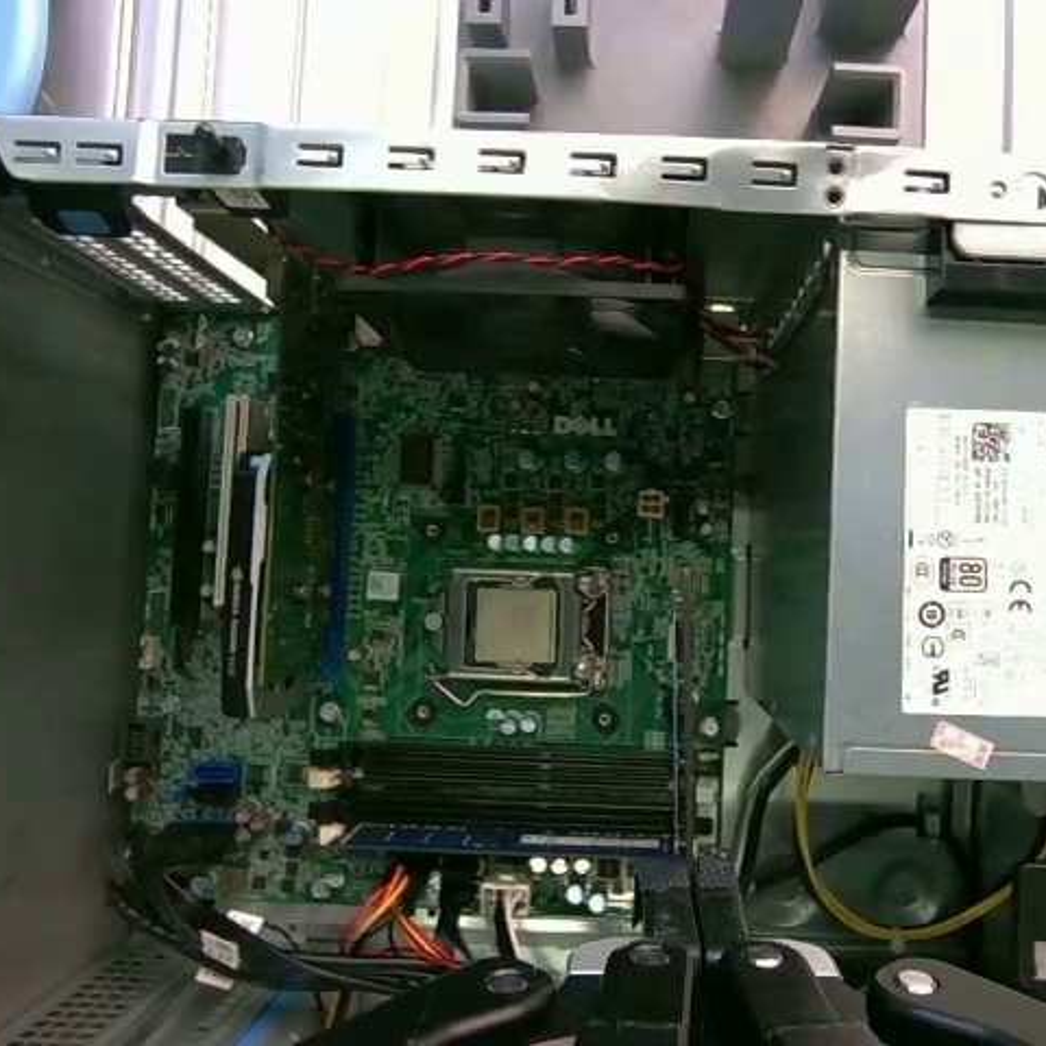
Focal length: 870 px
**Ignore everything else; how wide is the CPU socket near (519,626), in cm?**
About 4.5 cm, judging by the image.

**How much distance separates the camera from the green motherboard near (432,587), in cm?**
It's 35.8 cm away.

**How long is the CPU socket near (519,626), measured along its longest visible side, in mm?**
I make the CPU socket near (519,626) about 66 mm.

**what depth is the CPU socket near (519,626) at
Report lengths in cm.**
It's about 35.2 cm away.

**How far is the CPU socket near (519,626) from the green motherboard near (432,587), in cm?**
Roughly 4.0 cm.

